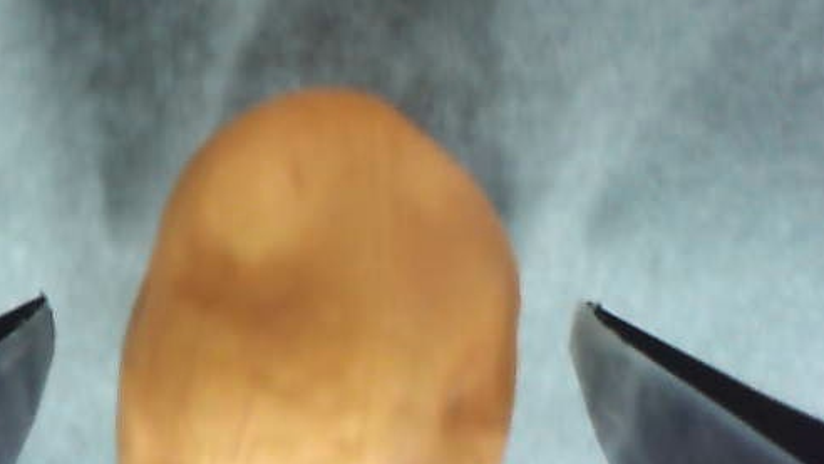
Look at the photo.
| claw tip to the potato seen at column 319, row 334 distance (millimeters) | 42 |
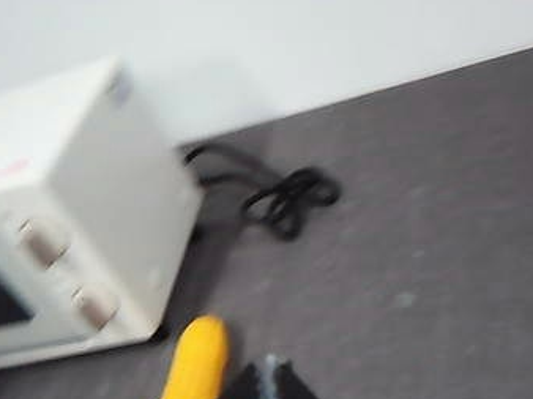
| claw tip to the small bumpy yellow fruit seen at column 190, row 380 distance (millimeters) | 420 |
